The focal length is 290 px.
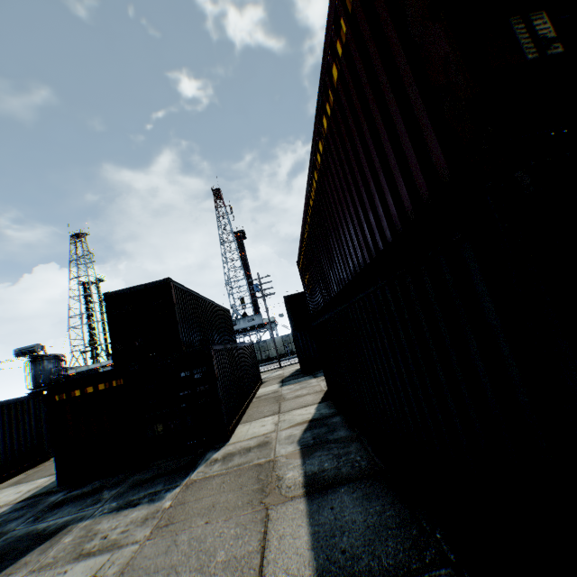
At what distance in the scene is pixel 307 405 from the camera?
10.8m

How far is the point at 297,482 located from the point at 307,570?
2.03 m

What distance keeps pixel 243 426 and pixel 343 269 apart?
7291mm

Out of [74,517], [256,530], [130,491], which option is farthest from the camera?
[130,491]

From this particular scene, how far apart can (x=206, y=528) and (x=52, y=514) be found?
4930 mm

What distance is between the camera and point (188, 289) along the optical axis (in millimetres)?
13680

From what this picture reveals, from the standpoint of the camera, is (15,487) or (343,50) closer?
(343,50)

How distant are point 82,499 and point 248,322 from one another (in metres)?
41.8

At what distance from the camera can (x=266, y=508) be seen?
4.66 metres

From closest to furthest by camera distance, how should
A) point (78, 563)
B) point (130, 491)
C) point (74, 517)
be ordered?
point (78, 563)
point (74, 517)
point (130, 491)

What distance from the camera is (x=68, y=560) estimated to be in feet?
15.2

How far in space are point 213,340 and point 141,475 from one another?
8494 millimetres

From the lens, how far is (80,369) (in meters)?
52.2

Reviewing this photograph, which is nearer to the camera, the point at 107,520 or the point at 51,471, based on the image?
the point at 107,520

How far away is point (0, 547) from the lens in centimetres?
568

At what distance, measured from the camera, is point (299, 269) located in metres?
13.7

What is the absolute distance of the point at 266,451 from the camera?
7168mm

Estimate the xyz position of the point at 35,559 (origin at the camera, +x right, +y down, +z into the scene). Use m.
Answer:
(-4.31, 4.61, 4.91)

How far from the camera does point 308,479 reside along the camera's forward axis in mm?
5234

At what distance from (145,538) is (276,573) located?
2.71m

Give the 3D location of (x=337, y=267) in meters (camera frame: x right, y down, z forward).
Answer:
(1.05, -0.45, 6.14)

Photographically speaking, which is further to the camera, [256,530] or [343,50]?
[256,530]

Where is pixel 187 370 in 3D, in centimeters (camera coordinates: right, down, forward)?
(-325, 264, 923)
